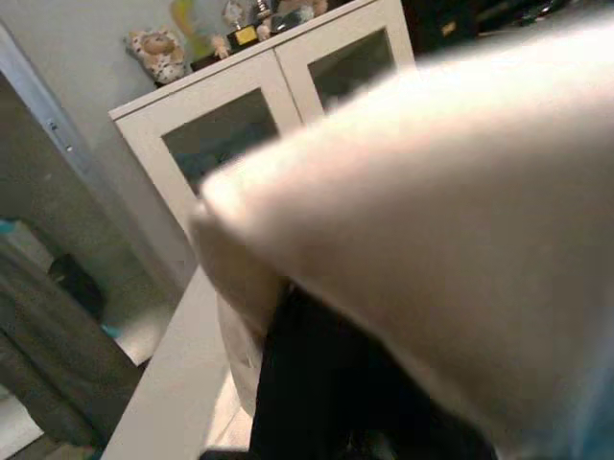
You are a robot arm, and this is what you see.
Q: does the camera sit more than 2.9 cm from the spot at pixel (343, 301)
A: yes
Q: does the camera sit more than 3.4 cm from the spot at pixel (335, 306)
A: yes
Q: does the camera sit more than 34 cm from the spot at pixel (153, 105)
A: yes
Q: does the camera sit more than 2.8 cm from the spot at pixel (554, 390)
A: yes
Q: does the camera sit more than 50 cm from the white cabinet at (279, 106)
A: yes
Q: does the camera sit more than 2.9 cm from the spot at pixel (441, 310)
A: yes
